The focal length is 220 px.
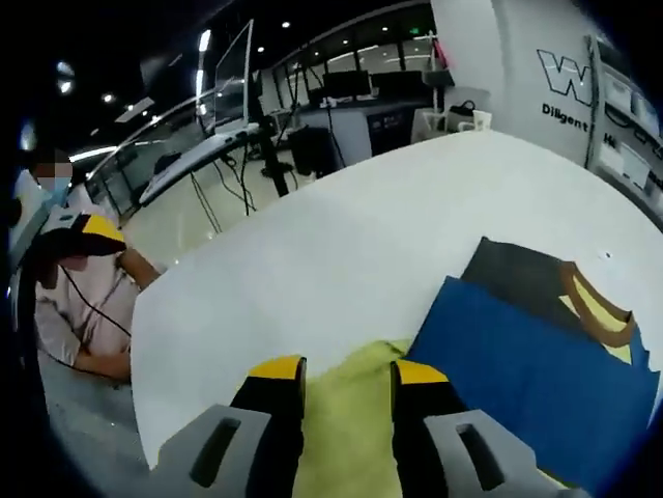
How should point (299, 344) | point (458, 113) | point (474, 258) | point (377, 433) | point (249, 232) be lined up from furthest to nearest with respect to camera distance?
1. point (458, 113)
2. point (249, 232)
3. point (474, 258)
4. point (299, 344)
5. point (377, 433)

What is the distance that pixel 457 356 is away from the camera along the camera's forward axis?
11.9cm

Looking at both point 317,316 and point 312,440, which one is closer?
point 312,440

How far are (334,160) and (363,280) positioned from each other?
89.28 inches

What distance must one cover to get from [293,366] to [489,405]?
0.405 ft

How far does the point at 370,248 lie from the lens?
0.741ft

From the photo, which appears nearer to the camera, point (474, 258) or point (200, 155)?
point (474, 258)

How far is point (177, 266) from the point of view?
10.87 inches

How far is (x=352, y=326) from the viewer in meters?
0.165

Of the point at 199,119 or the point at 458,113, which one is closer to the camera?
the point at 458,113

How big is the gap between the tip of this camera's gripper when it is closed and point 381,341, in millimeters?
18

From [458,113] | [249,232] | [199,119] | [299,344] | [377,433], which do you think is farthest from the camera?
[199,119]

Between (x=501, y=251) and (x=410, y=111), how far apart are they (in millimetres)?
2178

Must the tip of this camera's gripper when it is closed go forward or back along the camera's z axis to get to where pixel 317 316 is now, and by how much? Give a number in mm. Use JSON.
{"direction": "forward", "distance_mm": 49}

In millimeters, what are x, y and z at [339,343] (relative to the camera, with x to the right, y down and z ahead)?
(-3, 64, 156)

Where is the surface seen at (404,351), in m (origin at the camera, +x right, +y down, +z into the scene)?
(0.039, 0.059, 0.129)

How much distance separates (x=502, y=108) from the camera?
1285mm

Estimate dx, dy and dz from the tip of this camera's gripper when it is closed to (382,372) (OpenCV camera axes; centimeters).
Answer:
(1.5, 2.0, 0.2)

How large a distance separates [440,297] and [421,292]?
0.026 metres

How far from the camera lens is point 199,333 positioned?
18.0 cm

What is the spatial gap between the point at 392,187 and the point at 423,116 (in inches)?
74.87

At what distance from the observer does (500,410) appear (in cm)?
8.8

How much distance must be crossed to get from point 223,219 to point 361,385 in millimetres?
2475

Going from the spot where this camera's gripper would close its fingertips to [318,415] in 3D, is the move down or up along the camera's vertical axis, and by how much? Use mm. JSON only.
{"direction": "down", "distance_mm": 48}

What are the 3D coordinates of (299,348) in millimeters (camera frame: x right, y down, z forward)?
(-34, 69, 158)

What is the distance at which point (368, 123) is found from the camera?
1622 millimetres

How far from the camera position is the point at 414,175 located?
33.8 centimetres
